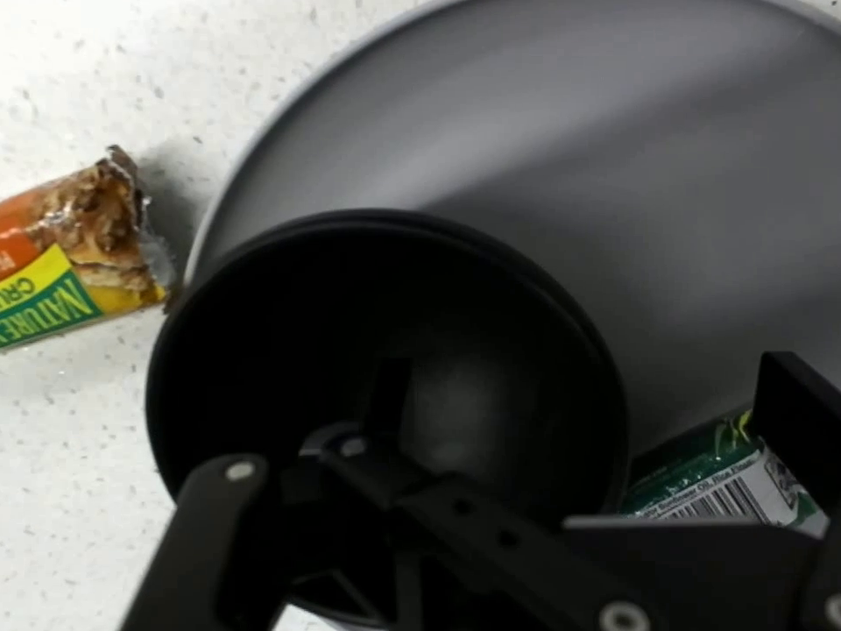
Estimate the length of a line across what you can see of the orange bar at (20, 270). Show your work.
Actual span ≈ 4.2 cm
Opposite edges: (0, 202), (41, 338)
Span in pixels = sqrt((41 - 0)^2 + (338 - 202)^2) = 142 px
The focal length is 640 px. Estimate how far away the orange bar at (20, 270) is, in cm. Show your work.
Depth = focal length * actual span / span in pixels = 640 * 4.2 / 142 = 18.9 cm
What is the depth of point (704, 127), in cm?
18.6
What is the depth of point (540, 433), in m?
0.194
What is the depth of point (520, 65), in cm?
18.0
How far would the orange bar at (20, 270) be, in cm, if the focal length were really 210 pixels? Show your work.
Depth = focal length * actual span / span in pixels = 210 * 4.2 / 142 = 6.2 cm
